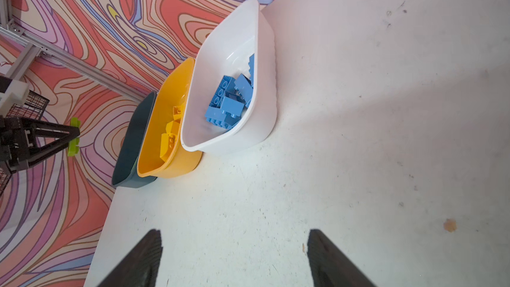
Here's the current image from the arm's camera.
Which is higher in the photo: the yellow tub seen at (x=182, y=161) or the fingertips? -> In the photo, the yellow tub seen at (x=182, y=161) appears higher than the fingertips.
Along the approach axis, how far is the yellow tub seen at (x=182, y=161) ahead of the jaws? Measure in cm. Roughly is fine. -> 23 centimetres.
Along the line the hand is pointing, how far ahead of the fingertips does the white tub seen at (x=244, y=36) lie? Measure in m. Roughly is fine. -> Around 0.37 metres to go.
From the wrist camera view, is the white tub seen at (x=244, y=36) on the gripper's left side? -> No
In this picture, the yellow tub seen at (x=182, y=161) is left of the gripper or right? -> Left!
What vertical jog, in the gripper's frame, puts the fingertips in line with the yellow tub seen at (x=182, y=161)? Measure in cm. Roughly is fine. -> Shift 12 centimetres down.
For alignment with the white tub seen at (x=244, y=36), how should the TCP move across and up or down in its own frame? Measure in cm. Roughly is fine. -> It's 3 centimetres right and 6 centimetres up in the gripper's frame.
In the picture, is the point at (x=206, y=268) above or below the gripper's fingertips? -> In the picture, the point at (x=206, y=268) is below the gripper's fingertips.
